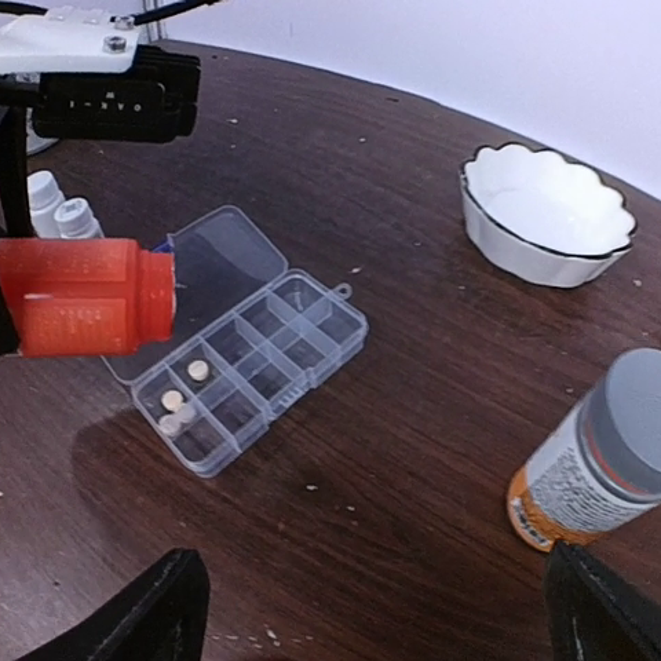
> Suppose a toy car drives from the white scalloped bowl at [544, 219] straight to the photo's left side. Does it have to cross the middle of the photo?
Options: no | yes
yes
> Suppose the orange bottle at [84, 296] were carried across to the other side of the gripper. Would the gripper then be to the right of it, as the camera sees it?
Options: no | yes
no
